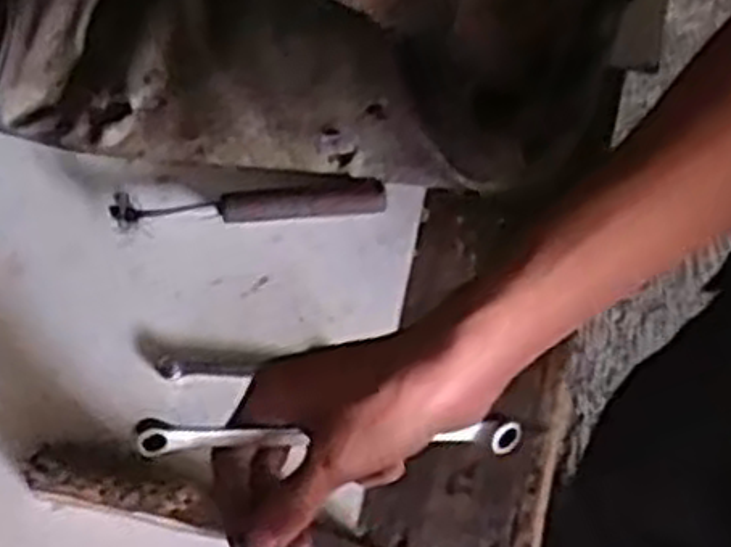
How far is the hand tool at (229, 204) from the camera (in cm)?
71.0
